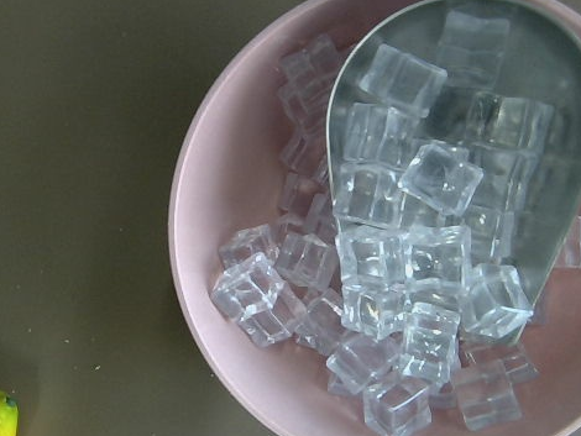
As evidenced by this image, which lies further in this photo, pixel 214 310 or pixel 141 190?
pixel 141 190

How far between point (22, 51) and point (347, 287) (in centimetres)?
23.0

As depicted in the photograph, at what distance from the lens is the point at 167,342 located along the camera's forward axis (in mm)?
332

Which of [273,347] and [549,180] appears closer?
[549,180]

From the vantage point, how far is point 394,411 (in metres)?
0.250

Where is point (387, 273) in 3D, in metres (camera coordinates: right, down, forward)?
(0.040, 0.023, 0.238)

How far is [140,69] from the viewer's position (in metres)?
0.322

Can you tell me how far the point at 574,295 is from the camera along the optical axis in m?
0.273

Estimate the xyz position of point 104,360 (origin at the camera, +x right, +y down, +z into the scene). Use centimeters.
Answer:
(-11.1, 8.5, 33.3)

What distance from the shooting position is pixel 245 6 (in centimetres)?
31.9

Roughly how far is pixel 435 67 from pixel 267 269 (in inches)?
4.41

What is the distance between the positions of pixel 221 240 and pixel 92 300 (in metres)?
0.106

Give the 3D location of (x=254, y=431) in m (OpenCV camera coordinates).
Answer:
(-0.022, 0.127, 0.334)

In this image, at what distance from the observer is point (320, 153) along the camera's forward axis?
0.291 m

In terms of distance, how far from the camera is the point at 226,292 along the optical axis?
9.96 inches

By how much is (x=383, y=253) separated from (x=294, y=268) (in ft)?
0.167

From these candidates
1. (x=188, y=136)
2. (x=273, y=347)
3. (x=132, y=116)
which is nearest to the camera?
(x=188, y=136)

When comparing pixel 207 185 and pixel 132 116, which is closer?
pixel 207 185

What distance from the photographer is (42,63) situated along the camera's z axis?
1.060 feet

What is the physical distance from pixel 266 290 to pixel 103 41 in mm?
174

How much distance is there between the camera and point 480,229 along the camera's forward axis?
23.5cm

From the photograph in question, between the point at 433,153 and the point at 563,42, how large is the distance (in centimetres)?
5.9

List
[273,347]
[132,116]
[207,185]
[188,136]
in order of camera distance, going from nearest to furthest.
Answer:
[188,136], [207,185], [273,347], [132,116]
